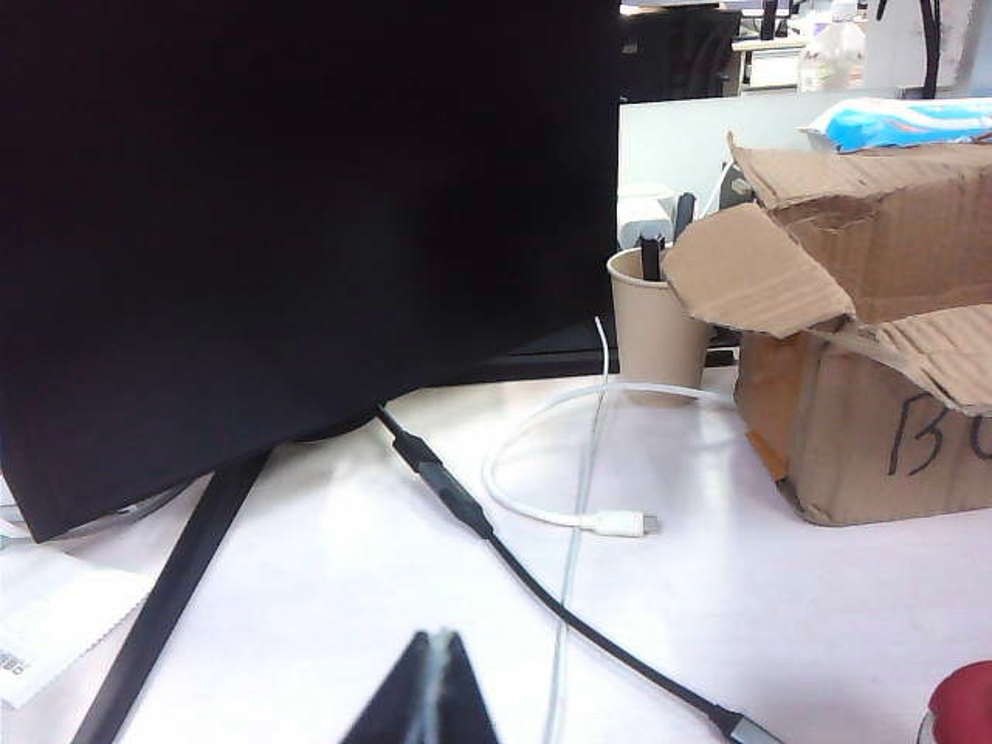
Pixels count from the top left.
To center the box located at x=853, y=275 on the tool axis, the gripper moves 196 millimeters right and 62 millimeters down.
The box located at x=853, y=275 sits 367 millimeters from the gripper's fingertips.
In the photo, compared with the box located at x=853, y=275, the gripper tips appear lower.
